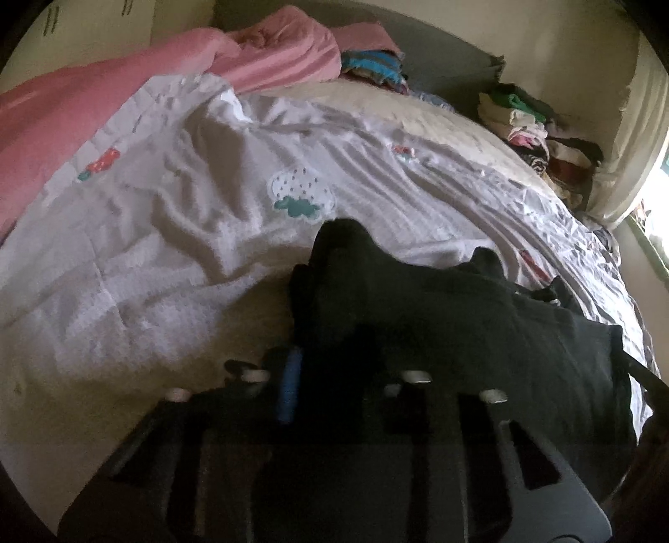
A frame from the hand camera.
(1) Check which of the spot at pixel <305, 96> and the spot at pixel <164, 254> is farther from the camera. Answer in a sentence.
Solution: The spot at pixel <305, 96> is the more distant one.
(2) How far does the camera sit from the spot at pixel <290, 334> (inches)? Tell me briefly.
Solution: Roughly 5.1 in.
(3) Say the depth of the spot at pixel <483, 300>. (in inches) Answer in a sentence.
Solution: The camera is 6.3 in from the spot at pixel <483, 300>.
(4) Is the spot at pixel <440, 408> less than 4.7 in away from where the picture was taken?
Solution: Yes.
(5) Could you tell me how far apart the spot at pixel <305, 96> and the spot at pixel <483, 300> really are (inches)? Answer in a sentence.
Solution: I'd say 27.9 in.
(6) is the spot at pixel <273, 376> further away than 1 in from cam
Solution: Yes.
